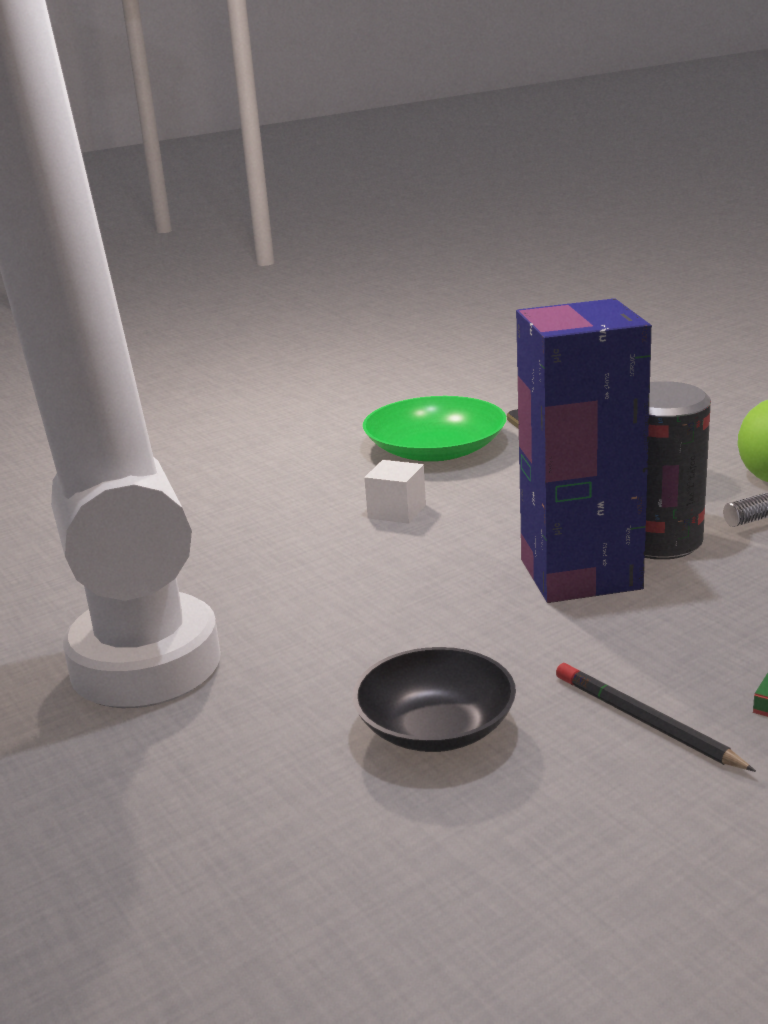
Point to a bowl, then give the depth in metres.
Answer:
(434, 427), 1.150 metres

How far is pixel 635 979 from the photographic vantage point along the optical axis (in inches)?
20.86

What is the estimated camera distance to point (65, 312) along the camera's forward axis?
658 mm

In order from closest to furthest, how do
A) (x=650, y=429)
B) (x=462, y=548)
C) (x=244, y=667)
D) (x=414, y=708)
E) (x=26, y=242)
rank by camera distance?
(x=26, y=242) → (x=414, y=708) → (x=244, y=667) → (x=650, y=429) → (x=462, y=548)

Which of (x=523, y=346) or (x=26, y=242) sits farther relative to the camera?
(x=523, y=346)

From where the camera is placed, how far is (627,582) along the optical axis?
2.761ft

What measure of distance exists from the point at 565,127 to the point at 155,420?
6.925 ft

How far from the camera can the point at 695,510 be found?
871 millimetres

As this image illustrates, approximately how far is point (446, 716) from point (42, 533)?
1.482ft

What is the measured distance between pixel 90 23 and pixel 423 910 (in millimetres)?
3061

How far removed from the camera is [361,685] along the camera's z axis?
716mm

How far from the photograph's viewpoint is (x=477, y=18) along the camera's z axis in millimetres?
3808

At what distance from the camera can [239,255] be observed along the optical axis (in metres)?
1.926

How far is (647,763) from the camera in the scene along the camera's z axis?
66.8 cm

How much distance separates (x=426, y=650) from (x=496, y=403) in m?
0.519

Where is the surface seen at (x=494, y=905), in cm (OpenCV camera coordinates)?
(5.5, 19.4, 57.7)

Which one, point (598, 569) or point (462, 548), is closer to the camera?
point (598, 569)

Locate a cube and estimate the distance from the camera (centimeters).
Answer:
[395,491], 96.4 centimeters

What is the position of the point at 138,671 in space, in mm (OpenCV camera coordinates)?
(-155, 101, 738)
